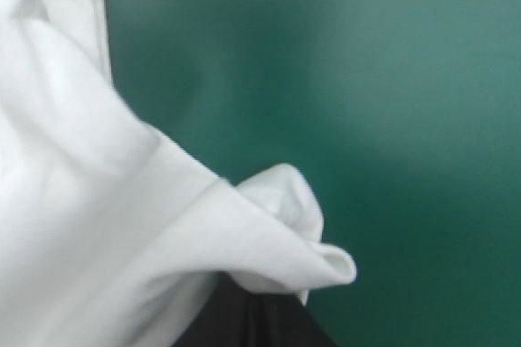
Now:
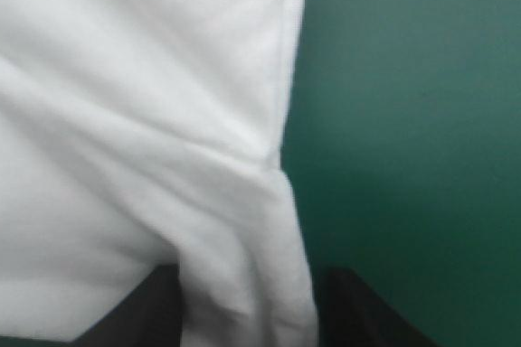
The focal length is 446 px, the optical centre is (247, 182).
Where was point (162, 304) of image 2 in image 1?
on the gripper
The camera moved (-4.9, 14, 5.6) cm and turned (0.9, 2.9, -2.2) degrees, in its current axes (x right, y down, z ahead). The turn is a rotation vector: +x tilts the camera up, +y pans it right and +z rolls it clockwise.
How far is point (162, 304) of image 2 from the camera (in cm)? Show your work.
In image 1: it moves with the camera, so can't triangulate
Estimated depth ≈ 10.1 cm
